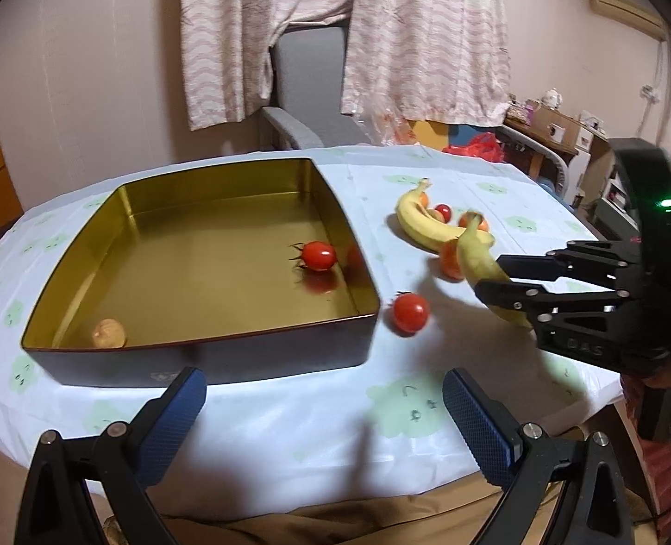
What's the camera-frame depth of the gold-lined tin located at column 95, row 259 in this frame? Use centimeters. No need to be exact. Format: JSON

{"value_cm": 24}

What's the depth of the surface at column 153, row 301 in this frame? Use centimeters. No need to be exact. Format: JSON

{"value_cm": 22}

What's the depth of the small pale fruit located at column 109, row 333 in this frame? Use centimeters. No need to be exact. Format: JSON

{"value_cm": 16}

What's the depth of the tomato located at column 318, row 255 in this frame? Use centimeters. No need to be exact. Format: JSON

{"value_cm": 25}

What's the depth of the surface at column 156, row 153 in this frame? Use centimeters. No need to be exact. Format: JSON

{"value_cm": 104}

